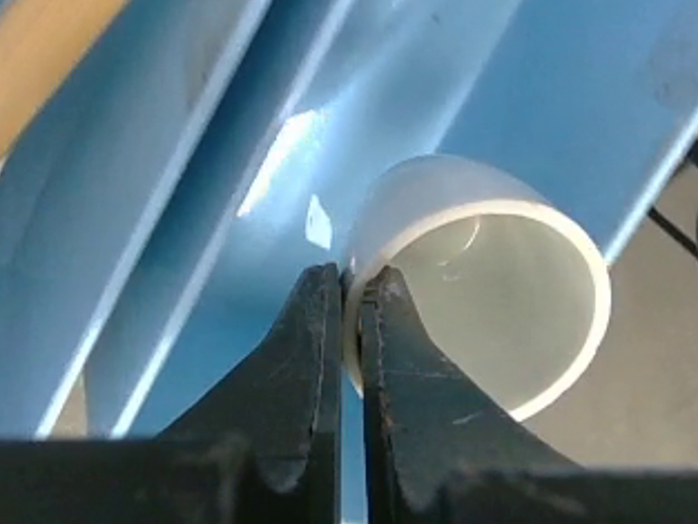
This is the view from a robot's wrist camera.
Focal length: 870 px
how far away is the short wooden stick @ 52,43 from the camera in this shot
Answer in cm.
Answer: 13.5 centimeters
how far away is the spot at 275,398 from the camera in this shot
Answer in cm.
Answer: 9.0 centimeters
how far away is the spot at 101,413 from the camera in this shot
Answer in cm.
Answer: 15.9 centimeters
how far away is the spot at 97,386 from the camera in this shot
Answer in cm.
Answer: 16.5 centimeters
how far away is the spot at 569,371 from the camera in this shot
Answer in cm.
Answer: 15.1 centimeters
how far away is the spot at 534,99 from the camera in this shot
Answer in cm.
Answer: 19.5 centimeters
